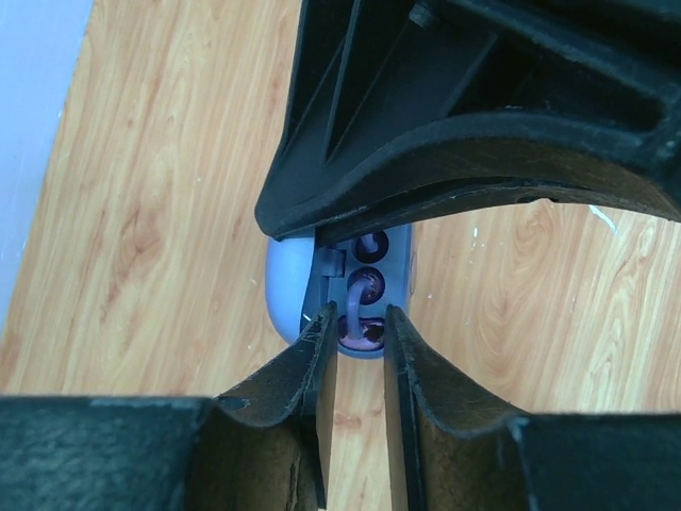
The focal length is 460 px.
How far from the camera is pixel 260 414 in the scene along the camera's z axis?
0.223ft

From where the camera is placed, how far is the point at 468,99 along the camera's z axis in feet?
0.242

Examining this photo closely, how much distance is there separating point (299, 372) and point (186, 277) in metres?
0.424

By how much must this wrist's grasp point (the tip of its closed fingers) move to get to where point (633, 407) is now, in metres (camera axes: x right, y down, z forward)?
(0.231, 0.104, 0.208)

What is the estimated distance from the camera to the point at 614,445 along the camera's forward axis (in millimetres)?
31

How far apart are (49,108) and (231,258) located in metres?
0.289

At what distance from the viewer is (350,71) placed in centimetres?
10.4

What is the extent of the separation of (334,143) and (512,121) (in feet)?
0.195

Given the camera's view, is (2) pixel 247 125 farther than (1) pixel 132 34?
No

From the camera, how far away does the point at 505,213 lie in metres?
0.399

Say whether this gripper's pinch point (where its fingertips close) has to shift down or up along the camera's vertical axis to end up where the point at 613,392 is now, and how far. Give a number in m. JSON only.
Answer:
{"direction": "down", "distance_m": 0.093}

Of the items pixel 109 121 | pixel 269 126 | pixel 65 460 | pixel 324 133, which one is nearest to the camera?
pixel 65 460

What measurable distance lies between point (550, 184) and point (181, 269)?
1.496ft

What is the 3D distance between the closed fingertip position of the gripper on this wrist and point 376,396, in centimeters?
29.2

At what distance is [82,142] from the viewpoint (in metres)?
0.542

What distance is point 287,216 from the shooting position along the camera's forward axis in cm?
13.1

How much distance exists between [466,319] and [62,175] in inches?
18.87

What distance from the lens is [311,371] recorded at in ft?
0.300

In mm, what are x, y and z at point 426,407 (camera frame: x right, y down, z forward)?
(14, 24, 72)

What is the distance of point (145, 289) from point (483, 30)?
492 millimetres

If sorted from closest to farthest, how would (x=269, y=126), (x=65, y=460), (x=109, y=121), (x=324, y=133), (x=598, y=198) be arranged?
(x=65, y=460)
(x=598, y=198)
(x=324, y=133)
(x=269, y=126)
(x=109, y=121)

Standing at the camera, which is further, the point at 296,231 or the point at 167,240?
the point at 167,240

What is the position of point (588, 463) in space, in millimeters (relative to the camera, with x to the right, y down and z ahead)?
(17, 14, 30)

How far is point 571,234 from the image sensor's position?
0.382 metres

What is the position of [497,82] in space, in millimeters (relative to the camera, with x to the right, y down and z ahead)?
(25, -28, 72)

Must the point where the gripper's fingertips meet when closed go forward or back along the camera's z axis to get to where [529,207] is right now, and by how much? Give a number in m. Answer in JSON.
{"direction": "forward", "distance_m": 0.245}

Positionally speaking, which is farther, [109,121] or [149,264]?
[109,121]
